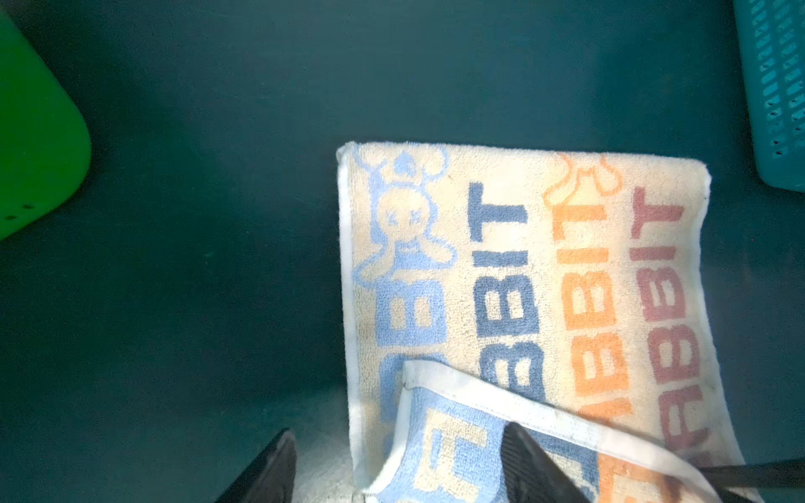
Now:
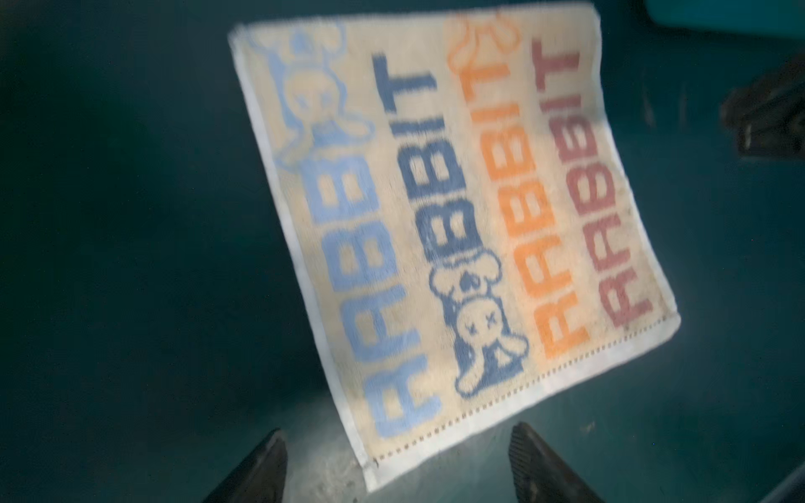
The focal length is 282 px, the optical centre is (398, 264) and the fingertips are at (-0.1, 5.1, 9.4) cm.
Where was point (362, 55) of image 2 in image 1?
[460, 181]
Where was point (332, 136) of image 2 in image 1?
[414, 257]
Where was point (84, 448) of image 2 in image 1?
out of view
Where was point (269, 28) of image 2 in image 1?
[377, 147]
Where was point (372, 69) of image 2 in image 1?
[467, 196]
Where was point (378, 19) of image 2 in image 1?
[483, 150]
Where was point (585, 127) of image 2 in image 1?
[676, 285]
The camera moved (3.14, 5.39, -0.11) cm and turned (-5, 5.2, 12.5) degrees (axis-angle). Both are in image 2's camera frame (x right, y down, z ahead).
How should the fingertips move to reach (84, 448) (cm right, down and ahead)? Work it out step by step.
Same point in image 1: out of view, so can't triangulate
Estimated depth ≈ 13.1 cm
Right of the camera ≈ -14.7 cm
Down from the camera ≈ 8.0 cm
Offset = (right, down, depth) − fingertips = (-14.7, 8.0, 13.1) − (-0.1, 5.1, 9.4) = (-14.6, 2.9, 3.7) cm
Is that point where the fingertips would close? no
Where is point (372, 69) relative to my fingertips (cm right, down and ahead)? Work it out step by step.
Same point in image 1: (467, 196)
Lens distortion: small, but non-square pixels can throw off triangulation
Estimated depth ≈ 17.9 cm
Right of the camera ≈ -1.7 cm
Down from the camera ≈ -11.6 cm
Offset = (right, down, depth) − fingertips = (-1.7, -11.6, 17.9) − (-0.1, 5.1, 9.4) = (-1.6, -16.7, 8.5) cm
Is that point where the fingertips would close? no
